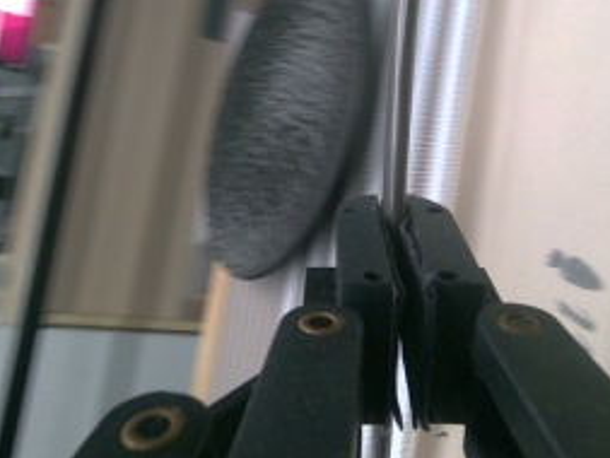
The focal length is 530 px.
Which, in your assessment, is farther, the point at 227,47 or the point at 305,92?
the point at 227,47

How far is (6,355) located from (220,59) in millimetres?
913

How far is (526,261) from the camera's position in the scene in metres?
0.177

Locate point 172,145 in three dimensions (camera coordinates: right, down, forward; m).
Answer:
(-0.354, -0.225, 1.422)

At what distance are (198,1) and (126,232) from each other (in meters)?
0.652

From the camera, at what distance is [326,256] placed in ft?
0.955

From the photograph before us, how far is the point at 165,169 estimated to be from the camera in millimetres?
1417

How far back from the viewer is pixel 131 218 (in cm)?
137.7

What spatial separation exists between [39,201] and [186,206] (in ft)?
1.480

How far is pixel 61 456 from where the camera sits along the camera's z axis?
129.7 centimetres

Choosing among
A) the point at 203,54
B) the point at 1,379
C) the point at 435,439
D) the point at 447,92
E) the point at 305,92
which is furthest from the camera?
the point at 203,54

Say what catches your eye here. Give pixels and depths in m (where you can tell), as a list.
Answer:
- dark round plate (288,114): 0.344 m
- thin fork handle (406,102)

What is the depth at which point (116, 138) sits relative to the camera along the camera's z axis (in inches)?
52.92

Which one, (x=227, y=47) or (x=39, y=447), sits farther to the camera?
(x=227, y=47)

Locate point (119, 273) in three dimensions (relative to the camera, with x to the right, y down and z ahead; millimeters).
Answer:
(-471, 112, 1370)

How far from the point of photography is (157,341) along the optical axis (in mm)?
1395

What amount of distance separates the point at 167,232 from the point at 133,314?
22.8 centimetres

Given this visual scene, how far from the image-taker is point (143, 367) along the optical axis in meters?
1.380
